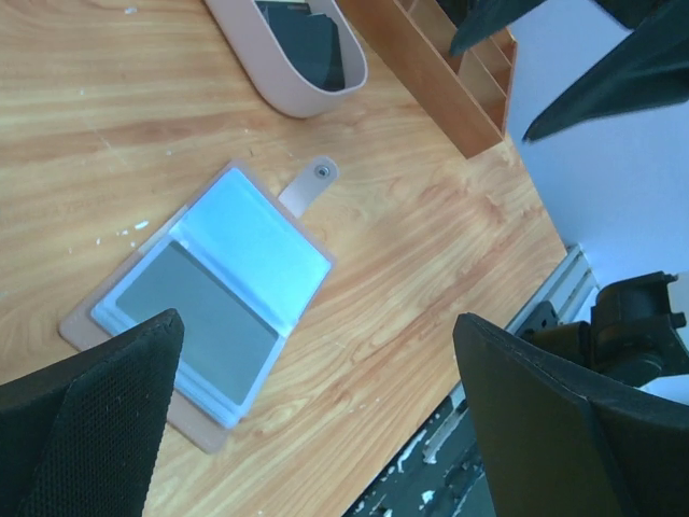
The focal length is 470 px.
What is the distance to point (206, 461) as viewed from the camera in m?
0.240

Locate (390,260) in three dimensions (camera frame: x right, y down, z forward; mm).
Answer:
(39, 1, 402)

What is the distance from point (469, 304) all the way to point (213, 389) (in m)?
0.299

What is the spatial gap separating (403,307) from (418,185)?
0.461 ft

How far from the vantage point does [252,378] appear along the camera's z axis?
25.9 cm

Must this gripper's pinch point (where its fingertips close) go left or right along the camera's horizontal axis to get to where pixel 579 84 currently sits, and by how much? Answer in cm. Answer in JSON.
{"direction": "right", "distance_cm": 9.8}

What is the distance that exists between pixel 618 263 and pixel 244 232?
640mm

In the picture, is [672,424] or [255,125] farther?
[255,125]

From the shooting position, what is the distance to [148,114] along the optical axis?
283 millimetres

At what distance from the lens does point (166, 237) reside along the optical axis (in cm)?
25.8

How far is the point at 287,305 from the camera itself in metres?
0.298

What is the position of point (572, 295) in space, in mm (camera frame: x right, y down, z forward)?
(316, 52, 660)

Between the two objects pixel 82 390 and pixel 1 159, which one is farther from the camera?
pixel 1 159

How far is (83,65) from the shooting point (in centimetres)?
26.3

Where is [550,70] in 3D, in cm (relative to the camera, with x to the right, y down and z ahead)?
(29.4, -26.9, 67.8)

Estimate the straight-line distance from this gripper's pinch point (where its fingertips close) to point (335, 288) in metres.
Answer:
0.198

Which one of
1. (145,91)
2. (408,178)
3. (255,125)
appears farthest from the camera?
(408,178)

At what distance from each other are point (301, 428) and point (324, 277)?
0.101m

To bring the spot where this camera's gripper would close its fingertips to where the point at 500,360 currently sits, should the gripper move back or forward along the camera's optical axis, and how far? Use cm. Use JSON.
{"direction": "back", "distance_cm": 3.4}

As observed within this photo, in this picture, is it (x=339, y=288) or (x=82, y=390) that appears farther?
(x=339, y=288)

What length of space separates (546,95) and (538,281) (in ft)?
0.940

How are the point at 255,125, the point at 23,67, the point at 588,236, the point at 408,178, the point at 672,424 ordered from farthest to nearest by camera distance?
1. the point at 588,236
2. the point at 408,178
3. the point at 255,125
4. the point at 23,67
5. the point at 672,424

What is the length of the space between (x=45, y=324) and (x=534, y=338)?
0.442 metres

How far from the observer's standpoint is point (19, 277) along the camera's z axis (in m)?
0.207

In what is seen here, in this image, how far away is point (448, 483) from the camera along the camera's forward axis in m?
0.364

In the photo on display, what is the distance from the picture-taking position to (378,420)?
0.334 m

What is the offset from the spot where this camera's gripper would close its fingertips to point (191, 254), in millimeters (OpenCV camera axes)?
(-80, -22, 113)
